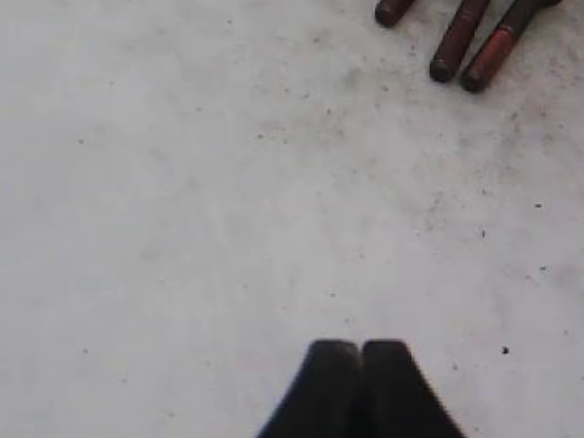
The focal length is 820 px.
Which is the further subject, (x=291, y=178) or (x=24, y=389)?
(x=291, y=178)

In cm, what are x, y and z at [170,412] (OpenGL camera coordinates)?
(-2.7, -4.4, -19.1)

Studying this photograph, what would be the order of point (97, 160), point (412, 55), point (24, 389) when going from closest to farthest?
point (24, 389), point (97, 160), point (412, 55)

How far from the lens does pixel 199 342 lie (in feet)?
0.660

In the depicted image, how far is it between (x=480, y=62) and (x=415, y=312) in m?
0.100

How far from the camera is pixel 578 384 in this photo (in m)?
0.222

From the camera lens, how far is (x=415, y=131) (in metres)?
0.257

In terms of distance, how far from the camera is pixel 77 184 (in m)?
0.216

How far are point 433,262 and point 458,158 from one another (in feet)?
0.137

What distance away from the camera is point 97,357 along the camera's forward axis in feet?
0.635

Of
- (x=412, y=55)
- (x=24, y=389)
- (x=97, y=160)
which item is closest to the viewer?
(x=24, y=389)

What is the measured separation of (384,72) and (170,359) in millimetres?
123

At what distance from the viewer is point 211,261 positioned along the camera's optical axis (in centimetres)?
21.4

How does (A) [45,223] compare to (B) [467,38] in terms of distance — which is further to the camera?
(B) [467,38]

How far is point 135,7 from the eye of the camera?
25.5cm

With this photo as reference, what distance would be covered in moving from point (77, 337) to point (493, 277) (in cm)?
11.5

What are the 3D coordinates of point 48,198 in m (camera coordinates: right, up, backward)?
(-0.061, 0.005, -0.212)

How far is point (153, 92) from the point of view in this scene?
239mm

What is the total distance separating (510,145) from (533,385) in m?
0.083

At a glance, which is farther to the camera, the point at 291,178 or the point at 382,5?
the point at 382,5

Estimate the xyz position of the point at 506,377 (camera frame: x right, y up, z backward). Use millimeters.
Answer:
(57, -42, -217)

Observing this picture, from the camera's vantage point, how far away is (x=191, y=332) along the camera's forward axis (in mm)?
202

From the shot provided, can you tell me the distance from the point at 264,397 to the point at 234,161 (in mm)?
69
